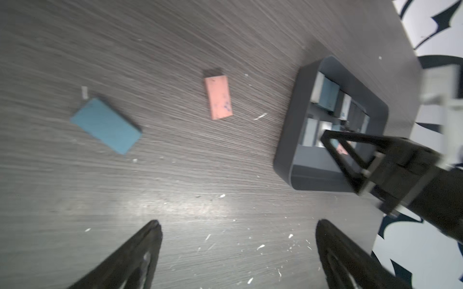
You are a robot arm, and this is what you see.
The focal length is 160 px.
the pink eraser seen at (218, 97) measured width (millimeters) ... 25
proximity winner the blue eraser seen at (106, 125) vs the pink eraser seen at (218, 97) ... blue eraser
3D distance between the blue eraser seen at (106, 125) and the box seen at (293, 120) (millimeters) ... 221
